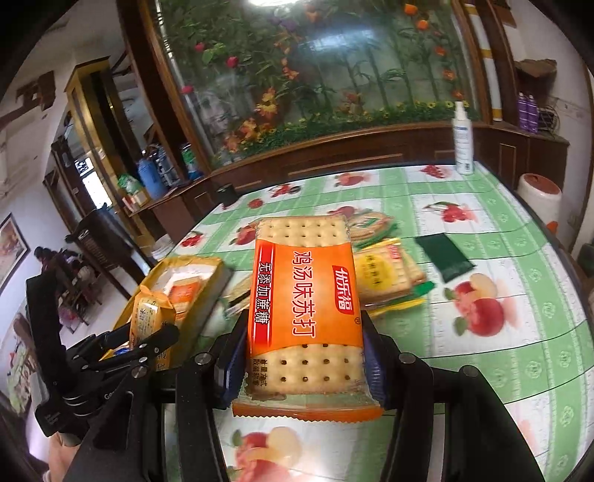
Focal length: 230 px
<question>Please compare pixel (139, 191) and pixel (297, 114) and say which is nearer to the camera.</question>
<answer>Pixel (297, 114), it seems.</answer>
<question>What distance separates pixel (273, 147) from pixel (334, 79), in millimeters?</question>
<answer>My estimate is 550 mm.</answer>
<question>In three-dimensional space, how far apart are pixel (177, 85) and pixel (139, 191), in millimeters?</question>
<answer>~997 mm</answer>
